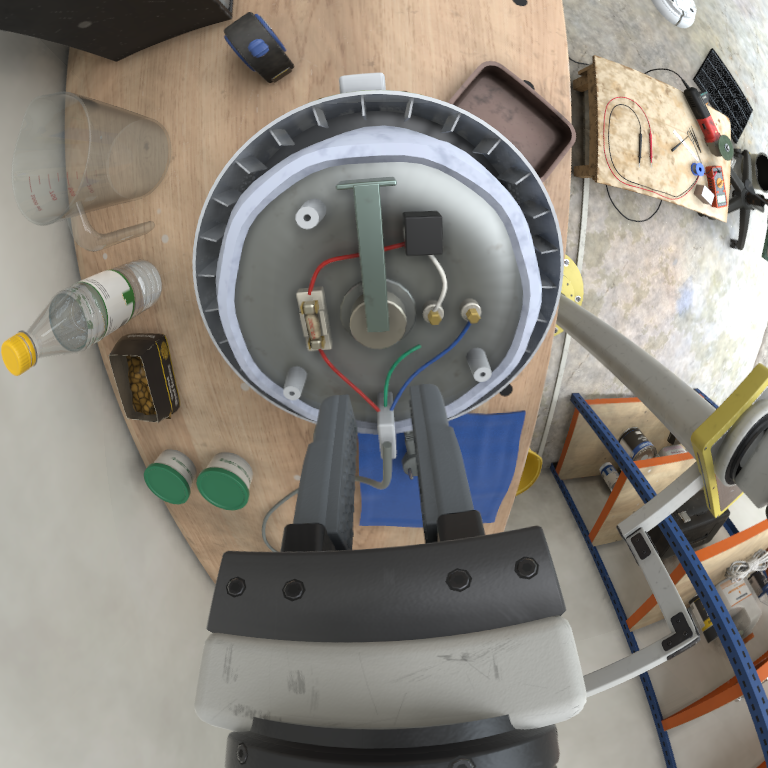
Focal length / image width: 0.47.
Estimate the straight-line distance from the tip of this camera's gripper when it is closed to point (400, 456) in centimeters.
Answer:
36.3

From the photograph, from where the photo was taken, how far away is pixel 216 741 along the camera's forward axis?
0.477m

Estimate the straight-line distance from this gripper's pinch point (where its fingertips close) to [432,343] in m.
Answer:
0.119

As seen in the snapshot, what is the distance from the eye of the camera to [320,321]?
0.218 metres

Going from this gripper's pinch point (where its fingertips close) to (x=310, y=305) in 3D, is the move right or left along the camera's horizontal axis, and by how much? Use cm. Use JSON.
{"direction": "left", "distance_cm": 4.2}

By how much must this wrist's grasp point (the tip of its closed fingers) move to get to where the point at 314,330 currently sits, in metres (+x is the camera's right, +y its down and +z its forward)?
(-0.041, -0.041, 0.083)

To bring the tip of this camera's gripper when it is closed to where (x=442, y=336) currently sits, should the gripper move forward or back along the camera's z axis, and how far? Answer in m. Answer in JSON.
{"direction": "forward", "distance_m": 0.105}

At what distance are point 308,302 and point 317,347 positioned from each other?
0.030 m

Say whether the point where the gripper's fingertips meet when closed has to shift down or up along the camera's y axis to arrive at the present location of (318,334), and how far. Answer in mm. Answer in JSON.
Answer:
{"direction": "up", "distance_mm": 39}

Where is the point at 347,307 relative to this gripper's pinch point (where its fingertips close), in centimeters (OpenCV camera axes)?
(-2.2, -5.5, 8.6)

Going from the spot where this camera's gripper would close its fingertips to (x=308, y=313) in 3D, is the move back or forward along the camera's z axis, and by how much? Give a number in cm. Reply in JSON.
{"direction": "forward", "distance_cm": 7.6}

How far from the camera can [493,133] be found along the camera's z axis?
7.05 inches

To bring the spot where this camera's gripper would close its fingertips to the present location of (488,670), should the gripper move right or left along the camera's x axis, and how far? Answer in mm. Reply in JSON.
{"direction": "right", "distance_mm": 17}

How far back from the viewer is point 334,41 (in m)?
0.241

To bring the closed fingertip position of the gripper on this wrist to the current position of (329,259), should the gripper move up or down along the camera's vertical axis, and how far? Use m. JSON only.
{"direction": "up", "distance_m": 0.080}

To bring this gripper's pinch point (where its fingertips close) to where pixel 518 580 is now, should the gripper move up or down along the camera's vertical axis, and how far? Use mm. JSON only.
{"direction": "down", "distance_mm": 27}

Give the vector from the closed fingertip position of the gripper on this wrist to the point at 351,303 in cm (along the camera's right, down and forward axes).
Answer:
(-1.9, -5.8, 8.5)

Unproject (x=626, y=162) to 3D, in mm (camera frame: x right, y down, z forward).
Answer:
(783, -716, 816)
